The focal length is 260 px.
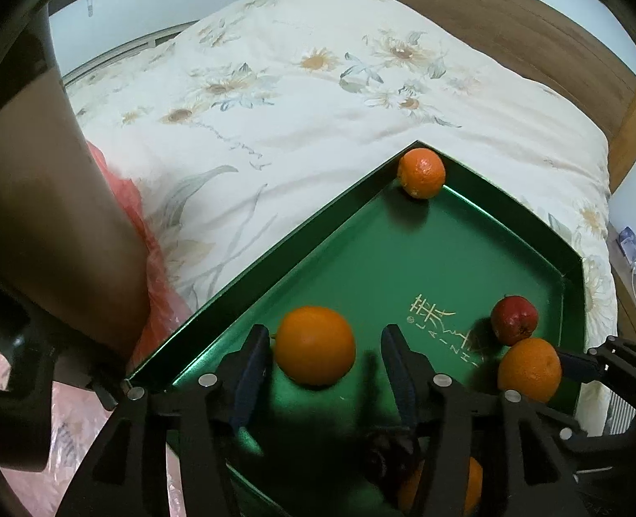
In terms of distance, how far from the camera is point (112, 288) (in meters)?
0.106

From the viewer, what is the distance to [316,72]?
358mm

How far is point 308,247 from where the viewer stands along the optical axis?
6.34 inches

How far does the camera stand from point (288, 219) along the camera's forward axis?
0.177 metres

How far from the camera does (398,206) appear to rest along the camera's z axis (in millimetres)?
203

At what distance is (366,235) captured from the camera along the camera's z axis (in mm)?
182

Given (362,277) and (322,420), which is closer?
(322,420)

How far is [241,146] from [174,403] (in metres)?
0.219

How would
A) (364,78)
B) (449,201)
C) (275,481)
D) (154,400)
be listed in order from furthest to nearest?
1. (364,78)
2. (449,201)
3. (275,481)
4. (154,400)

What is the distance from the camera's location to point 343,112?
0.908ft

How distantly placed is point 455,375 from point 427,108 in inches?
14.31

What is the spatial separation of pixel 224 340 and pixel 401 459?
4.30 inches

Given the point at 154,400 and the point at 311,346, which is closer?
the point at 154,400

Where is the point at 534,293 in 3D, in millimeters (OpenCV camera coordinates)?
(188, 29, 161)

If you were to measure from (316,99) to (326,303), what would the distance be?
10.99 inches

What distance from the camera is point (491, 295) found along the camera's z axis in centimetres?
15.7

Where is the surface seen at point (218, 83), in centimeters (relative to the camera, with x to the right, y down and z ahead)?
(-16.4, -28.7, 32.3)

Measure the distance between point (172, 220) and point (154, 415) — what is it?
5.96 inches

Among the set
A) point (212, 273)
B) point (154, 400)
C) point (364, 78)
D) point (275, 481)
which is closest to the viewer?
point (154, 400)

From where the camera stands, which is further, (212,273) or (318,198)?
(318,198)

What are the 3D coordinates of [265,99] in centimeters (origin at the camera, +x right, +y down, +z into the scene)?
(-7.0, -20.9, 28.6)

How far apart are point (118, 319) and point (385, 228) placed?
0.190m

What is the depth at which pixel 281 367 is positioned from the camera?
10.8 centimetres
